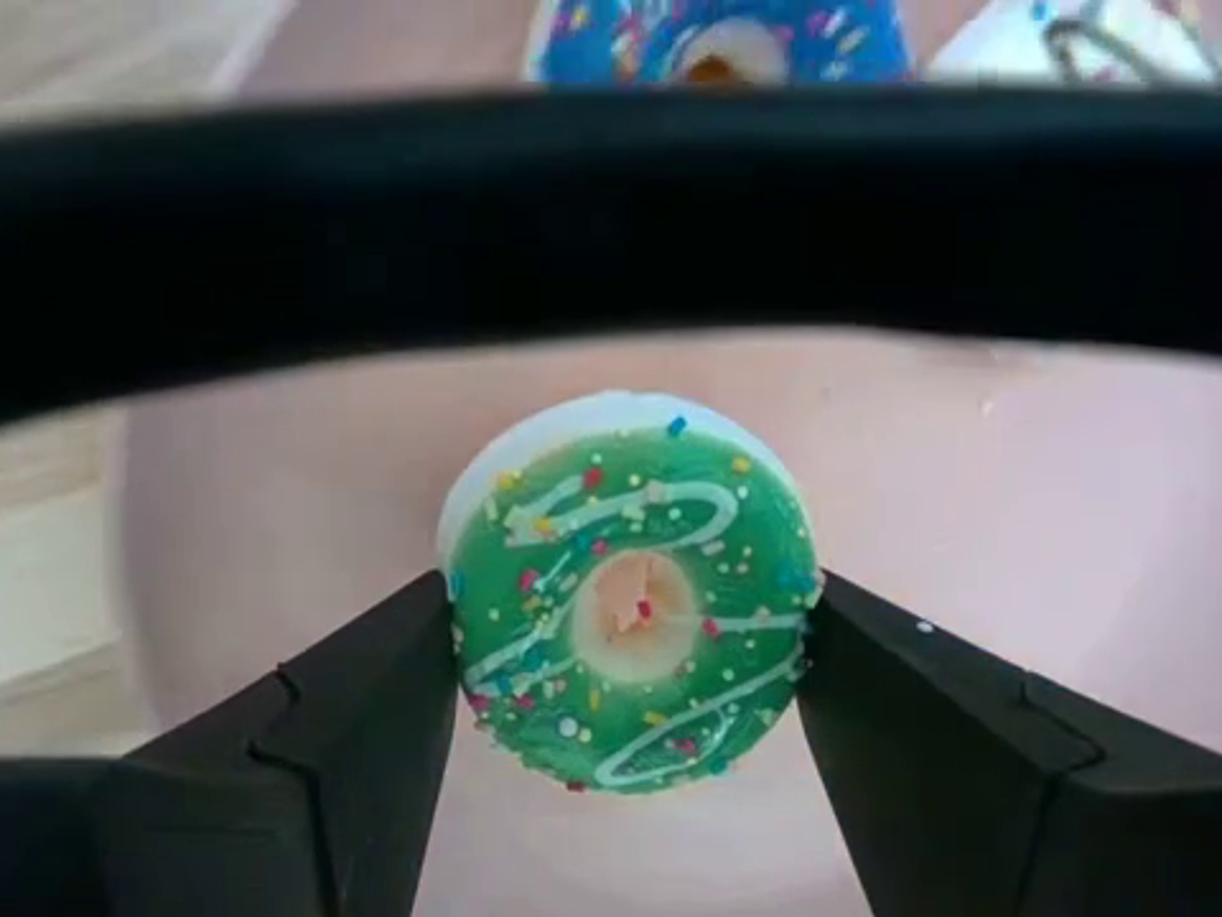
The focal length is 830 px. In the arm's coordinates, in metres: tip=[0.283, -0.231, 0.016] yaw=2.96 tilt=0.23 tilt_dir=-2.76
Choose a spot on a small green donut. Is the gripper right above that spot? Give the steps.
Small green donut: at (627, 620)
Where the gripper would land: (632, 611)
Error right in the image ≈ -0.003 m
Error up in the image ≈ 0.003 m
Image right, in the arm's axes = (cos(yaw), sin(yaw)) = (cos(2.96), sin(2.96)) = (-0.984, 0.181)
Image up, in the arm's axes = (-sin(yaw), cos(yaw)) = (-0.181, -0.984)
Move = error right × image right + error up × image up = -0.003 × (-0.984, 0.181) + 0.003 × (-0.181, -0.984) = (0.002, -0.003) m
Goal = tip + move = (0.283, -0.231) + (0.002, -0.003) = (0.285, -0.234) m
Distance to move = √(0.002² + (-0.003)²) = 0.004 m
Lined up (within 0.02 m)? 0.004 < 0.02, so yes
